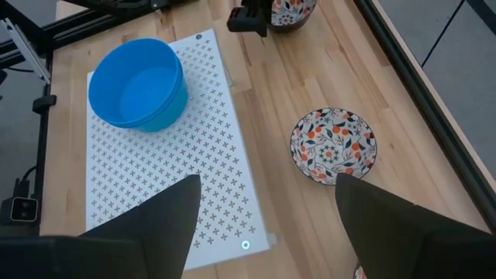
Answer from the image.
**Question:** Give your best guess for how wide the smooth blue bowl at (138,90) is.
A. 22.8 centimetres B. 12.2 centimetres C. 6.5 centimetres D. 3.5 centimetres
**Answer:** B. 12.2 centimetres

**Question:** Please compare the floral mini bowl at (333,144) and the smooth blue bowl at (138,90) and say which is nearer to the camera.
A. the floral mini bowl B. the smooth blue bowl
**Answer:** B. the smooth blue bowl

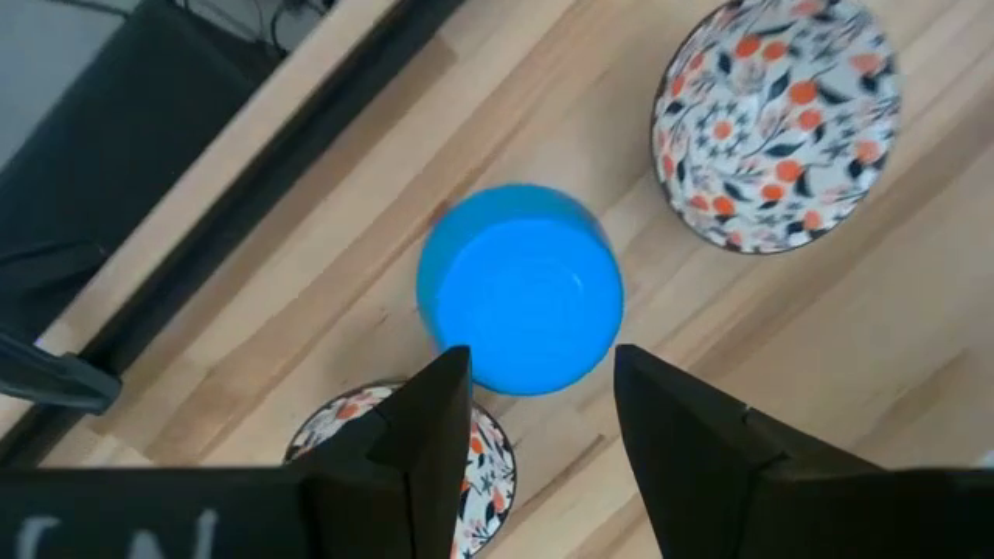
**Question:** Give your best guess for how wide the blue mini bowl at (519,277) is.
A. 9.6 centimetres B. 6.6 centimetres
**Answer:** A. 9.6 centimetres

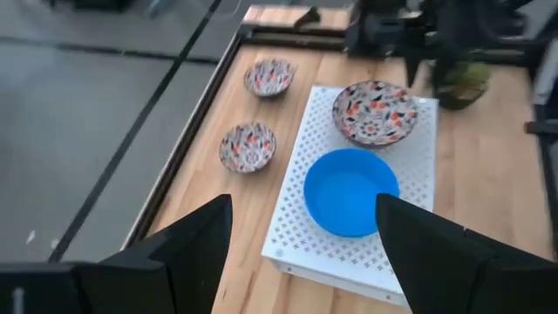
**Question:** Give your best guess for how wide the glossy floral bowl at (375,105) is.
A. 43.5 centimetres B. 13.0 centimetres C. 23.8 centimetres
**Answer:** B. 13.0 centimetres

